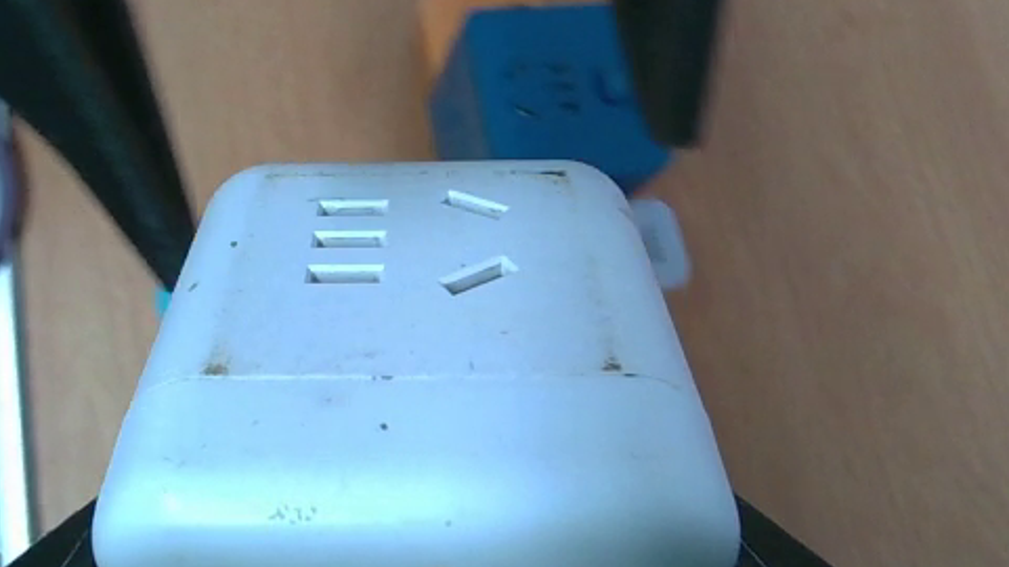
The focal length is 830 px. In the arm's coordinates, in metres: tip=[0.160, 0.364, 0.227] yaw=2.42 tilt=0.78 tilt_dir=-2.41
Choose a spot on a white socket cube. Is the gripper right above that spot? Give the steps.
White socket cube: at (412, 368)
Going straight down, the gripper lands at: (414, 527)
Error right in the image ≈ -0.002 m
Error up in the image ≈ 0.014 m
Image right, in the arm's axes = (cos(yaw), sin(yaw)) = (cos(2.42), sin(2.42)) = (-0.751, 0.661)
Image up, in the arm's axes = (-sin(yaw), cos(yaw)) = (-0.661, -0.751)
Move = error right · image right + error up · image up = -0.002 · (-0.751, 0.661) + 0.014 · (-0.661, -0.751) = (-0.008, -0.012) m
Goal = tip + move = (0.160, 0.364) + (-0.008, -0.012) = (0.152, 0.352) m
Length of the move = √((-0.008)² + (-0.012)²) = 0.014 m
Lined up (within 0.02 m)? 0.014 < 0.02, so yes
